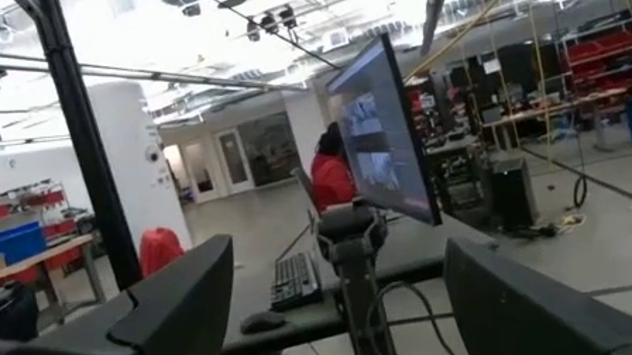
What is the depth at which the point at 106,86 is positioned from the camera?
4.379 m

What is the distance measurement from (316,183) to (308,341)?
245.0 centimetres

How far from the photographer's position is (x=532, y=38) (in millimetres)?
5384

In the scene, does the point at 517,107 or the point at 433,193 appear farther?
the point at 517,107

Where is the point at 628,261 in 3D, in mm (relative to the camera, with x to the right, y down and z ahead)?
(2060, 555, 3089)

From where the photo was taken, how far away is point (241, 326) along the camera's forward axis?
1.202 m

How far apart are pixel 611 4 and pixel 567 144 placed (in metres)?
1.617

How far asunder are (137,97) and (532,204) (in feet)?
12.767

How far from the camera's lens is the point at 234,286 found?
5.311 feet

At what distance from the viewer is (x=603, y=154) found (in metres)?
5.754

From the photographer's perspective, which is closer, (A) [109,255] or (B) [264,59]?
(A) [109,255]

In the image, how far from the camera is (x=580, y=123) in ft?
18.389

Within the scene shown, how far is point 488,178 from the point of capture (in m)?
4.171

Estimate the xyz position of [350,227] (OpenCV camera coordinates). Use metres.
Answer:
(0.043, 0.064, 0.590)

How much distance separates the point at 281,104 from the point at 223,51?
908mm

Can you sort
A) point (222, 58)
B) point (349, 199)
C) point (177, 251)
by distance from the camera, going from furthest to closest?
point (222, 58)
point (349, 199)
point (177, 251)

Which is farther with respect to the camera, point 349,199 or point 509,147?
point 509,147

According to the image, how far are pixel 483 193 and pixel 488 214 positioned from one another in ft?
0.678

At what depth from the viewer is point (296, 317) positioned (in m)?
1.208

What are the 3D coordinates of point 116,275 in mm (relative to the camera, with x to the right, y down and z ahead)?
(-317, 155, 710)

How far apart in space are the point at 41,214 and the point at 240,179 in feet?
7.520

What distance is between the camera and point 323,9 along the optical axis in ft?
16.908

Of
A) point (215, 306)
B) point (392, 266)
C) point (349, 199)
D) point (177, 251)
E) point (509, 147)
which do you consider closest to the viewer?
point (215, 306)
